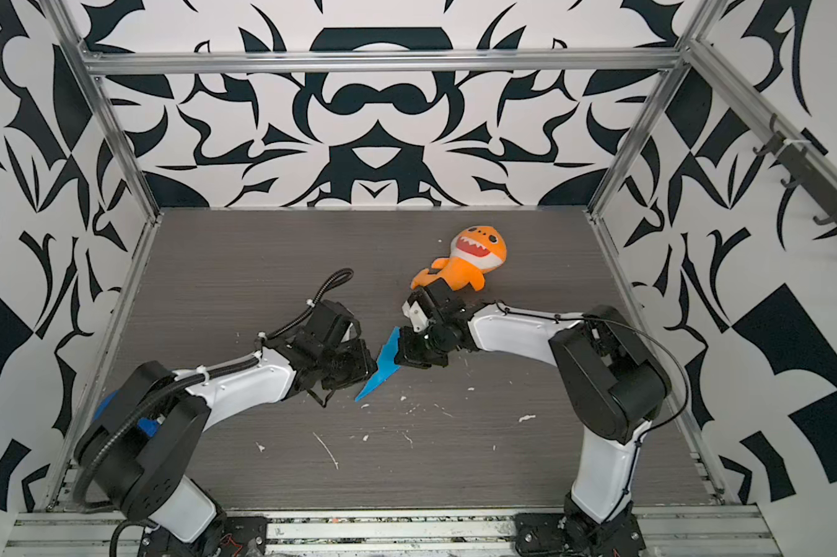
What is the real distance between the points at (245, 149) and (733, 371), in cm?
106.2
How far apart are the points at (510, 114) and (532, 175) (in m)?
0.20
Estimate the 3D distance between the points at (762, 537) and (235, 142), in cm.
126.8
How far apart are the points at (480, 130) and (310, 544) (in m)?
0.92
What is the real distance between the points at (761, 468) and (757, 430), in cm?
6.2
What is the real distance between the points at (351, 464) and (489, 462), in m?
0.25
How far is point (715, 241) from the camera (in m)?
0.88
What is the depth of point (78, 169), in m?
0.98
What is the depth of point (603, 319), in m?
0.55
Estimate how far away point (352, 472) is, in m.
0.83
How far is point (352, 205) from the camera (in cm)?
128.8
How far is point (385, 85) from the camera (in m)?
1.03
